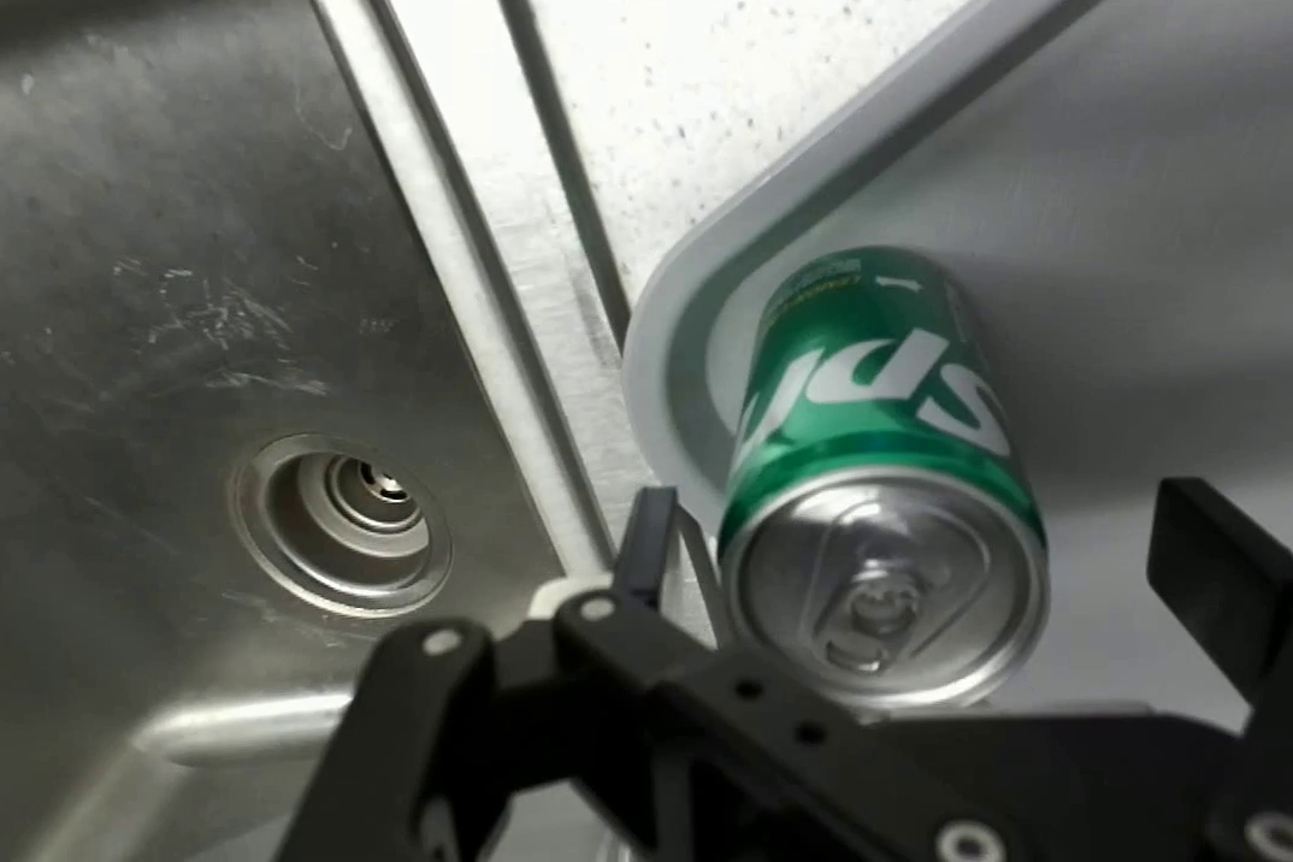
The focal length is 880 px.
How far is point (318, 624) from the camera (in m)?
0.495
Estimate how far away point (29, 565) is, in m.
0.459
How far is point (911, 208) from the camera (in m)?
0.216
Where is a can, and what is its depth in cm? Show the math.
Position in the image: (879, 541)
Edge pixels: (727, 493), (1018, 464)
Apparent size = √((1018 − 727)² + (493 − 464)²) = 292 px
Real size ≈ 4.9 cm
Depth = focal length × real size / apparent size = 880 × 4.9 / 292 = 14.8 cm
